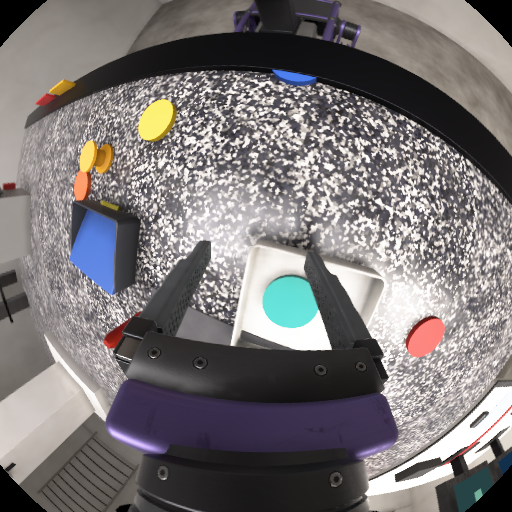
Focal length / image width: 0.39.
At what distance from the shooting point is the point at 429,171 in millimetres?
162

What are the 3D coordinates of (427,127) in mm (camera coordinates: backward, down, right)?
(-144, -160, 213)

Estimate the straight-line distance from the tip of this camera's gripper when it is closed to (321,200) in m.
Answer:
0.099

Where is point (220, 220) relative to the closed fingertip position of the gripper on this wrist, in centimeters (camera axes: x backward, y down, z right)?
(-6.9, -4.2, -4.5)

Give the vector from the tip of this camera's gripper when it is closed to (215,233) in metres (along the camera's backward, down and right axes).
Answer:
(-0.074, -0.027, -0.052)

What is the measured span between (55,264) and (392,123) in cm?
83.6

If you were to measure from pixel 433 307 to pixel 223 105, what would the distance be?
0.393 metres

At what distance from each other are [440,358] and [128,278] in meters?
0.542

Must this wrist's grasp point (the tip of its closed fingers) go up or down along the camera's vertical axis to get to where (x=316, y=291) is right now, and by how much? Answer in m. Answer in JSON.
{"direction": "down", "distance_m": 0.025}

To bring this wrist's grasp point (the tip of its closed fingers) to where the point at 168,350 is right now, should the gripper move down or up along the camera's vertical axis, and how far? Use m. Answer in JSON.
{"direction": "down", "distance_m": 0.031}

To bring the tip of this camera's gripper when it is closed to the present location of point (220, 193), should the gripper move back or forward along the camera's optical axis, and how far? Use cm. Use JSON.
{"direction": "forward", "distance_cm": 6.1}

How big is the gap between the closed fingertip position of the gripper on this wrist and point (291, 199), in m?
0.085

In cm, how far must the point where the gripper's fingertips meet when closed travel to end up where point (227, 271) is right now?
9.3

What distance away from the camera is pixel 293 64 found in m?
0.159

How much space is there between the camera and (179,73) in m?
0.200

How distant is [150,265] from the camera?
27.9 centimetres

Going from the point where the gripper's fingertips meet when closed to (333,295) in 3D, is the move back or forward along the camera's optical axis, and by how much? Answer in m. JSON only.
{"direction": "back", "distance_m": 0.059}

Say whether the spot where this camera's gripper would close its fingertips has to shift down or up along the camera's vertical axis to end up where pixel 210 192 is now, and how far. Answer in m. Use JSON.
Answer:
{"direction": "up", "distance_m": 0.077}

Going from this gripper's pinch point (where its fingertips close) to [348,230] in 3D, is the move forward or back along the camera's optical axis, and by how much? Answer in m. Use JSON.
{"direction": "forward", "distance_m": 0.037}

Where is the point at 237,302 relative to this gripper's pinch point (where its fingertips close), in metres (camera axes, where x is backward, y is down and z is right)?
(-0.089, 0.062, -0.027)
